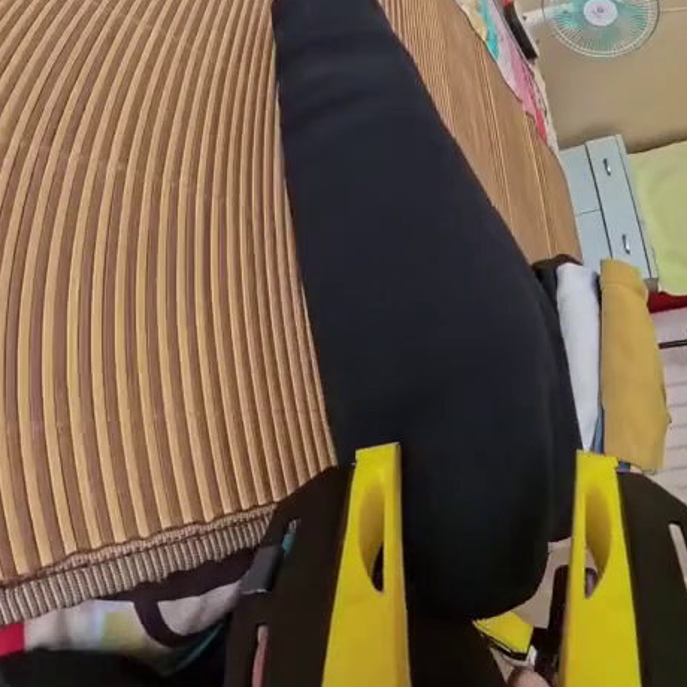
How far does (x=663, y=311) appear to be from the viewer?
246.8 centimetres

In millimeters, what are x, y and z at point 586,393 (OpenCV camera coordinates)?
(432, 76, 667)

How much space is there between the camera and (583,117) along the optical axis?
2363 millimetres

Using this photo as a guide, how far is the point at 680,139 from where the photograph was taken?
2.26 m

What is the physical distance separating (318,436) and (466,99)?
2.103 ft

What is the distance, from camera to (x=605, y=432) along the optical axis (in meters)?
0.65

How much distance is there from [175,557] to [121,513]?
3.8 centimetres

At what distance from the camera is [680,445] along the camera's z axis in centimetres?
234.7

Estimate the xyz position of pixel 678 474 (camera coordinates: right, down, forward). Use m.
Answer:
(2.479, 0.882, 2.326)

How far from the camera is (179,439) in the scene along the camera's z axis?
8.74 inches

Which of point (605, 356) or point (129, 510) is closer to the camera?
point (129, 510)

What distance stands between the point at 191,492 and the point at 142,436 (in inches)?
1.56

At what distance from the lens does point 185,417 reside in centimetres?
22.7

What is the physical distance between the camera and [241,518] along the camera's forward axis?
23.3cm

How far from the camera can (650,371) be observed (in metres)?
0.64

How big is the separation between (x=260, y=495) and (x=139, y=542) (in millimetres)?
80

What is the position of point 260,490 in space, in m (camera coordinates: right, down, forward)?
(-0.054, 0.085, 0.249)

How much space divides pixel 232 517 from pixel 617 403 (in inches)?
27.17

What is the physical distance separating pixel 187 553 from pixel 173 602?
47mm
